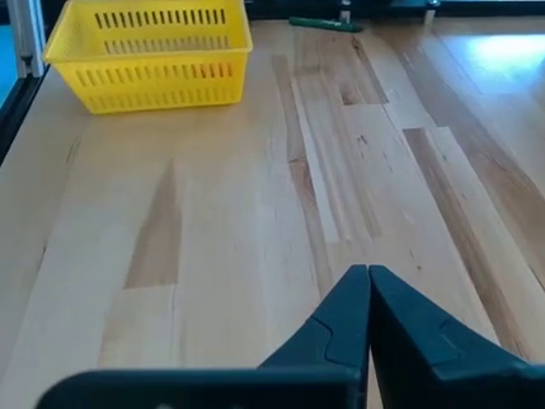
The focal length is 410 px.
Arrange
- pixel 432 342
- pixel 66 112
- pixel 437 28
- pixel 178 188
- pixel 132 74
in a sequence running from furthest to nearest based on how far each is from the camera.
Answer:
pixel 437 28 > pixel 66 112 > pixel 132 74 > pixel 178 188 > pixel 432 342

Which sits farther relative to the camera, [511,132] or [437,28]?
[437,28]

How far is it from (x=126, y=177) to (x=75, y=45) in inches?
5.62

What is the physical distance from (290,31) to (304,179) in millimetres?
241

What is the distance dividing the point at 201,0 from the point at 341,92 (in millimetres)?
158

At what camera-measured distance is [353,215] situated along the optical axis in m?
0.29

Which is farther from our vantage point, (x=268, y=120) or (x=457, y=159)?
(x=268, y=120)

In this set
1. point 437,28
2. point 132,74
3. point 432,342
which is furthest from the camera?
point 437,28

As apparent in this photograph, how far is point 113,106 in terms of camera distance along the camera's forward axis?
0.36 metres

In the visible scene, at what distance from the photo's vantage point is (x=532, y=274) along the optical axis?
0.807 ft

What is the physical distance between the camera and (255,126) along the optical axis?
36.0 centimetres

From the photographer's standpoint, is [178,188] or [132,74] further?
[132,74]

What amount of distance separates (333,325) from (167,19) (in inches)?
16.19

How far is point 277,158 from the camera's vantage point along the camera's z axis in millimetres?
331

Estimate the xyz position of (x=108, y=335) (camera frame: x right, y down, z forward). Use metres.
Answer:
(-0.088, 0.072, 0.238)

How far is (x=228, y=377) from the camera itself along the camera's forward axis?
0.04 m

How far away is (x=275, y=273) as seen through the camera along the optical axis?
25.9cm

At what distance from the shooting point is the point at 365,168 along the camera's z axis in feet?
1.05

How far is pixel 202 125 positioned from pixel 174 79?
1.63 inches

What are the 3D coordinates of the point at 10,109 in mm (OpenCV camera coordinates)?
(-218, -80, 384)

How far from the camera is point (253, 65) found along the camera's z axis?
1.404 ft

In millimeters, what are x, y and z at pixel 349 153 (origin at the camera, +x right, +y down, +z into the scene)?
(64, -42, 333)

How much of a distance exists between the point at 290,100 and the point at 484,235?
0.21m
